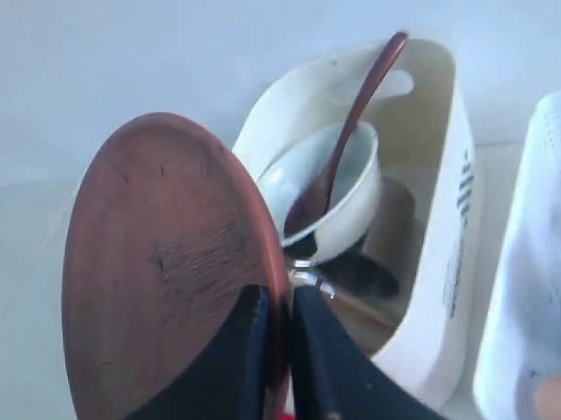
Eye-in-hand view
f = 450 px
(1) Say the depth of the spot at pixel [280, 144]. Measure in millimetres.
Solution: 414
(2) How far are the spot at pixel [71, 53] and the spot at pixel [373, 96] from each other, in millimetres?
Solution: 342
(3) So how far is the spot at pixel [9, 109] from the spot at pixel [280, 144], in millimetres?
Solution: 481
(4) How far back from the lens is the spot at pixel [373, 96], in millimetres?
Solution: 388
(5) Quick sanity check: the spot at pixel [9, 109] more than 300 mm out from the camera?
Solution: yes
(6) What's the z-distance of the spot at pixel [537, 343] from the camera, in millimetres?
Solution: 303
(7) The spot at pixel [382, 268] — depth, in millimetres?
Solution: 376
